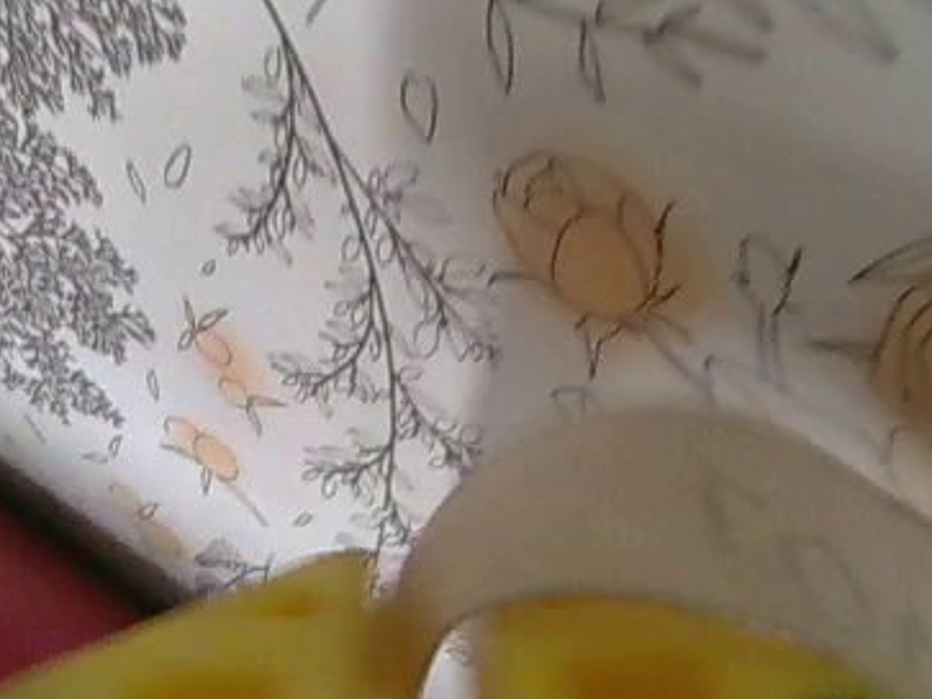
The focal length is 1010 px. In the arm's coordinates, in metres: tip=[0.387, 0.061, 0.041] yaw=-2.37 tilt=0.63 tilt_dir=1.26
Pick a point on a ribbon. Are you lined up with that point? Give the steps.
Ribbon: pixel (812, 579)
Where the gripper would land if lowered straight down: (550, 404)
Offset right in the picture ≈ 0.030 m
Offset up in the picture ≈ 0.007 m (as if seen from straight overhead; perspective puts the point's pixel below the landing spot)
Picture right, in the arm's axes = (cos(yaw), sin(yaw)) = (cos(-2.37), sin(-2.37)) = (-0.717, -0.697)
Picture up, in the arm's axes = (-sin(yaw), cos(yaw)) = (0.697, -0.717)
Move = offset right × picture right + offset up × picture up = 0.030 × (-0.717, -0.697) + 0.007 × (0.697, -0.717) = (-0.017, -0.026) m
Goal = tip + move = (0.387, 0.061) + (-0.017, -0.026) = (0.370, 0.035) m
Distance to move = √((-0.017)² + (-0.026)²) = 0.031 m
Lined up (within 0.02 m)? 0.031 ≥ 0.02, so no
